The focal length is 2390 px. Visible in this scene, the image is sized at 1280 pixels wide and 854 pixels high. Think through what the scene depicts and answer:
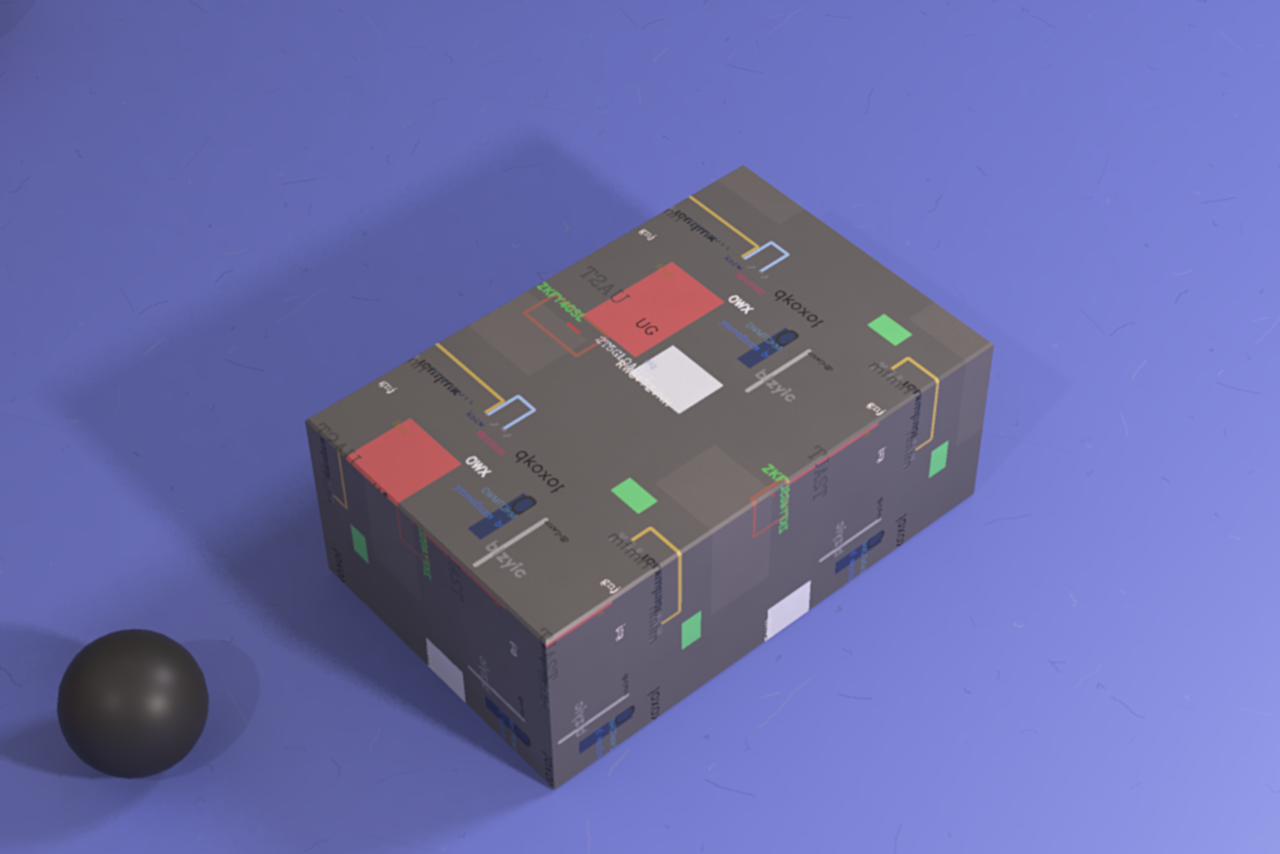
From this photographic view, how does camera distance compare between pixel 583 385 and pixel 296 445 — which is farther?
pixel 296 445

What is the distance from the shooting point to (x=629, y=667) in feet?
2.075

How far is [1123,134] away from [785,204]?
0.177 meters

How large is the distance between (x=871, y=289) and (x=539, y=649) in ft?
0.511

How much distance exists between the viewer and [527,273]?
785mm

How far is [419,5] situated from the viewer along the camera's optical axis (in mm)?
886

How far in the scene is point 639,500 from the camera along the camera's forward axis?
63.0cm

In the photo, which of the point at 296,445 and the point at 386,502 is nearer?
the point at 386,502

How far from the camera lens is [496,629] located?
0.618 meters

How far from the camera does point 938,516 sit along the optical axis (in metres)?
0.707

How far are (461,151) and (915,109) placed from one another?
0.160 m

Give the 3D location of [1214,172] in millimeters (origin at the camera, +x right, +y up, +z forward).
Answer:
(196, 87, 816)

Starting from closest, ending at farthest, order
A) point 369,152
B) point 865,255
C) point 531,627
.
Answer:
point 531,627 < point 865,255 < point 369,152

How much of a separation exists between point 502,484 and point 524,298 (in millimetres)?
72

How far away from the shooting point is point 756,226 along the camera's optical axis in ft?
2.309

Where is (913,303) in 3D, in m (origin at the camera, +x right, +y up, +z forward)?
(0.078, 0.035, 0.680)

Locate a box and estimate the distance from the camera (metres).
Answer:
(648, 465), 0.638 metres

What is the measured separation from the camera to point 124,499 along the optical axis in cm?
71.8
